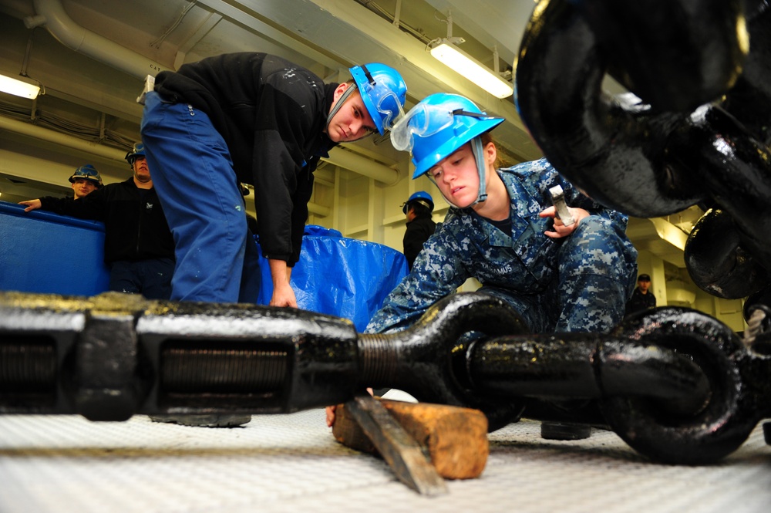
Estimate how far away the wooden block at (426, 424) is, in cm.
63.8
